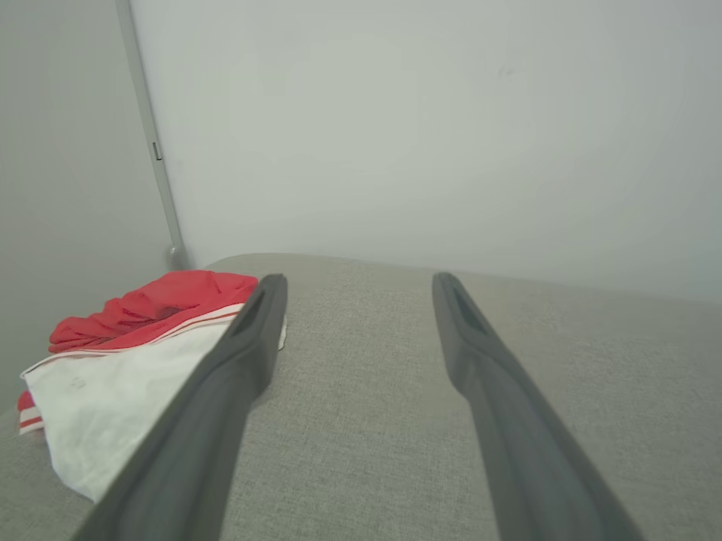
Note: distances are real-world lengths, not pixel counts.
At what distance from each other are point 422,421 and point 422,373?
48 millimetres

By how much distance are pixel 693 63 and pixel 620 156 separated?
14.8 cm

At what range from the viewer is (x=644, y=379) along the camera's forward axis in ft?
0.929

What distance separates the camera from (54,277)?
0.587m

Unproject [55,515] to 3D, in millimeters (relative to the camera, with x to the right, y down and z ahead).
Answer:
(-189, 151, 225)

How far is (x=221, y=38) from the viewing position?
0.608m

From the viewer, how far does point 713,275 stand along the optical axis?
0.582 metres

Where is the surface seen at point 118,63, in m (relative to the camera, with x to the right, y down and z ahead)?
(-0.411, -0.351, 0.609)

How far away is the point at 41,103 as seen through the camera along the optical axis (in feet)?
1.678

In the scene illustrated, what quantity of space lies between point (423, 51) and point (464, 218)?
0.277 m

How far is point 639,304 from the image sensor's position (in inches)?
15.07

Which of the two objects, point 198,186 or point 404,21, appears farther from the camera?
point 198,186

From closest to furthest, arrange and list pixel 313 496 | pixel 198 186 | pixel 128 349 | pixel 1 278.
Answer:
pixel 313 496
pixel 128 349
pixel 1 278
pixel 198 186

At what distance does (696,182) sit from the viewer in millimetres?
529

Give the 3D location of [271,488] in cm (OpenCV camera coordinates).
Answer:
(-5.5, 13.5, 23.0)

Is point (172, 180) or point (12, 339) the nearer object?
point (12, 339)

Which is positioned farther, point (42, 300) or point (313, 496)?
point (42, 300)

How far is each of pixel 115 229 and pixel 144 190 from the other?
9.9cm

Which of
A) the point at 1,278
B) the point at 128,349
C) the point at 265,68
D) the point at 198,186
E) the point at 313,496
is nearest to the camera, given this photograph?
the point at 313,496

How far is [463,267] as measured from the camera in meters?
0.690

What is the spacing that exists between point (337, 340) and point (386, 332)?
48 mm

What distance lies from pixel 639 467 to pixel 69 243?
771mm

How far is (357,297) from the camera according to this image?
42.2 centimetres
